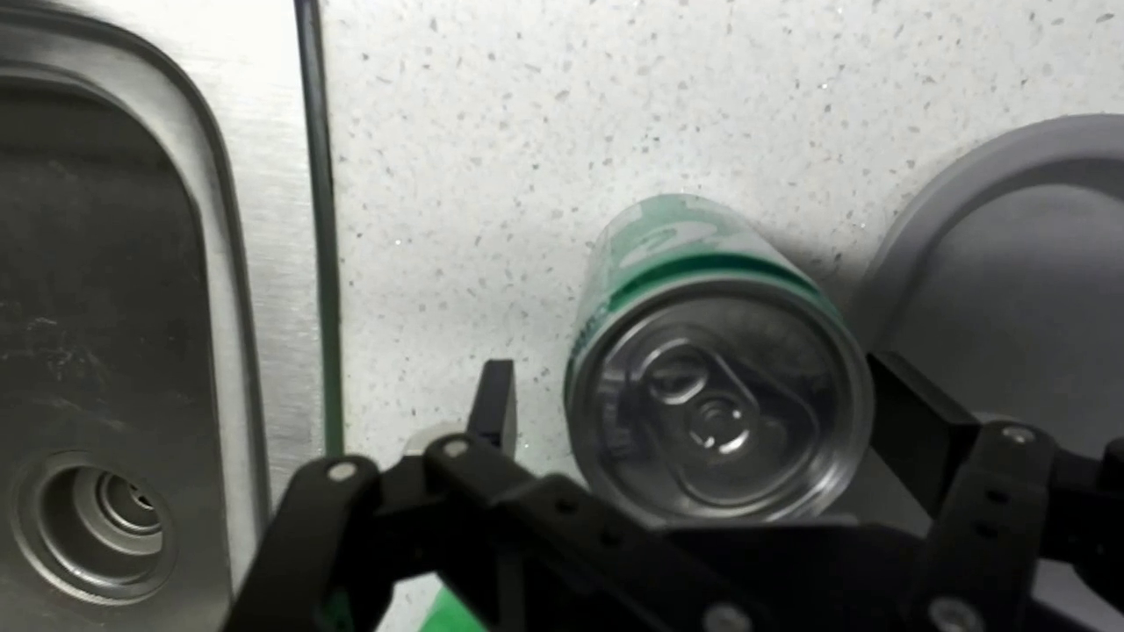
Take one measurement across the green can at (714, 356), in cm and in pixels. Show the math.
True size ≈ 5.2 cm
Opposite edges: (569, 359), (863, 354)
Apparent size = √((863 − 569)² + (359 − 354)²) = 294 px
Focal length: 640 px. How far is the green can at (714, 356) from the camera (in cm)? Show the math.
Distance = focal length × true size / apparent size = 640 × 5.2 / 294 = 11.3 cm
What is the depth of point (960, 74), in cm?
19.0
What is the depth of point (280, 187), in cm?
21.3
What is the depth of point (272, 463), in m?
0.243
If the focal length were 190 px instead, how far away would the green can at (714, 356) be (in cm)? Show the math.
Distance = focal length × true size / apparent size = 190 × 5.2 / 294 = 3.4 cm
